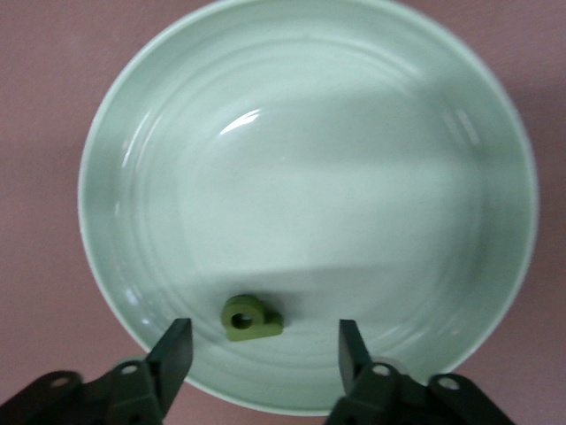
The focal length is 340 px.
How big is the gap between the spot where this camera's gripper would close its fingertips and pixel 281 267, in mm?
40

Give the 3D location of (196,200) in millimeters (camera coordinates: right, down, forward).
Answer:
(-45, -8, 174)

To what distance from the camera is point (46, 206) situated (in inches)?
7.28

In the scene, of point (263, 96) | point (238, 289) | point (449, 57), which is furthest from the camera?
point (238, 289)

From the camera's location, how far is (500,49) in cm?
14.5

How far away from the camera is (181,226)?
179 mm

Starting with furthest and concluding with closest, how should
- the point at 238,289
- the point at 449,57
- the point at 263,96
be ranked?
the point at 238,289, the point at 263,96, the point at 449,57

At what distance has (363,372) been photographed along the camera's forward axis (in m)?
0.112

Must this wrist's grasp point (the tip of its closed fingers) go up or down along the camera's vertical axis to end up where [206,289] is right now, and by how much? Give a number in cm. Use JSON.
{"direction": "up", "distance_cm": 2.1}

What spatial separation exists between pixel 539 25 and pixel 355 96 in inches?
3.12

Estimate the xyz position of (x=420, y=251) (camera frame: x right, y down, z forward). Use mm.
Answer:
(68, 18, 172)

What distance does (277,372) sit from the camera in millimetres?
197

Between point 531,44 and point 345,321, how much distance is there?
14.3 cm

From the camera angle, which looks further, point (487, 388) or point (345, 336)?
point (487, 388)

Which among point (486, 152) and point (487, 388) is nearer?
point (486, 152)

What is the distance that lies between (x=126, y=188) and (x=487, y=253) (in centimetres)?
17.4

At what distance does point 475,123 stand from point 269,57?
0.090 metres

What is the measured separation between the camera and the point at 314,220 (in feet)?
0.565

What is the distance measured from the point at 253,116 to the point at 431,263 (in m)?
0.114

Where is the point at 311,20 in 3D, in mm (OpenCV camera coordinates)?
(10, -76, 132)

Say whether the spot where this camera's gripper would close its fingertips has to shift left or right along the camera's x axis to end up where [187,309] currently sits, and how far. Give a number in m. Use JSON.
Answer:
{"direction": "left", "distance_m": 0.045}

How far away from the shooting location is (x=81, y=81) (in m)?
0.162

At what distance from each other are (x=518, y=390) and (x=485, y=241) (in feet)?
0.368

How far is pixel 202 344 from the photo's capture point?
0.640 feet

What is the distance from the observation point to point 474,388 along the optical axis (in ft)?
0.335

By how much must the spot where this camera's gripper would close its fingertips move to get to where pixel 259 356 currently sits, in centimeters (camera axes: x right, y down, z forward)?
(-0.5, 1.9, 3.4)

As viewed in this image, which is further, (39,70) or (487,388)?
(487,388)
